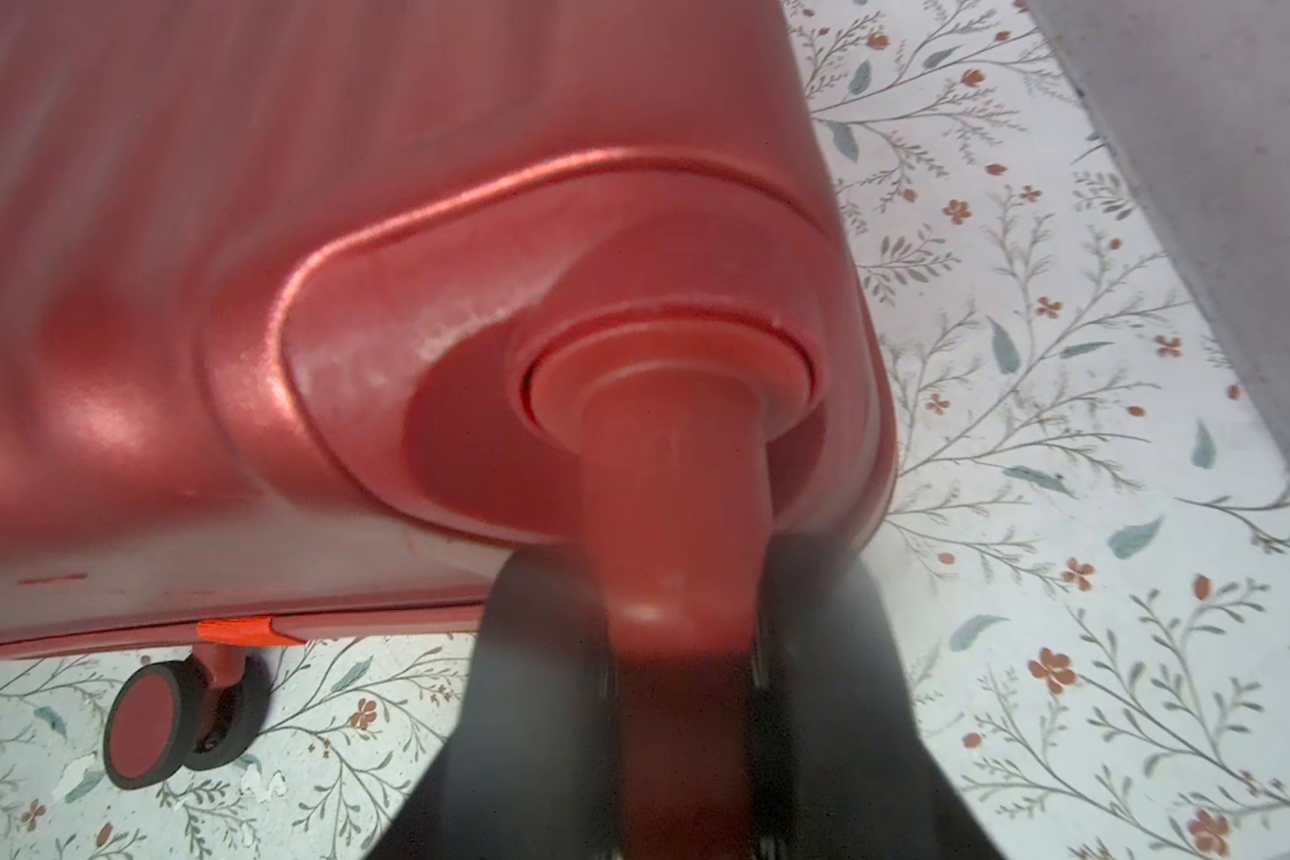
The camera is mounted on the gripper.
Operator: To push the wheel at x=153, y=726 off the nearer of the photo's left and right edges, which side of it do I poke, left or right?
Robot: Right
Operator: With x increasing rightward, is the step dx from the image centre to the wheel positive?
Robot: No
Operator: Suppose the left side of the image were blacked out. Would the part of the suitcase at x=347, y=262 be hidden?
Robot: Yes
